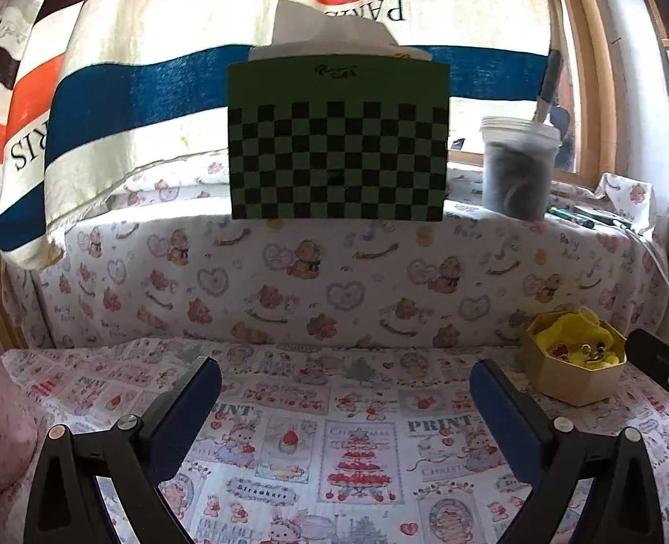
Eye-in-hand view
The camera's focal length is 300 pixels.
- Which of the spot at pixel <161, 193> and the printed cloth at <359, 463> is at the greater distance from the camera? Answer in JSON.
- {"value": "spot at pixel <161, 193>"}
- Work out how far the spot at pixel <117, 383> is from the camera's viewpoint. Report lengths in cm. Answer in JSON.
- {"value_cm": 22.8}
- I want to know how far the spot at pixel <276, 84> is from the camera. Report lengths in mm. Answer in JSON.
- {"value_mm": 189}
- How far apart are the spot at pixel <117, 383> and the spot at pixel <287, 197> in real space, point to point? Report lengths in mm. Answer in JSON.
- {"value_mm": 254}
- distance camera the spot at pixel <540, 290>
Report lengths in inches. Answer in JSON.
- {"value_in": 10.6}
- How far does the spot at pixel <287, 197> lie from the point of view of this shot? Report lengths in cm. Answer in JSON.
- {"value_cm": 22.7}
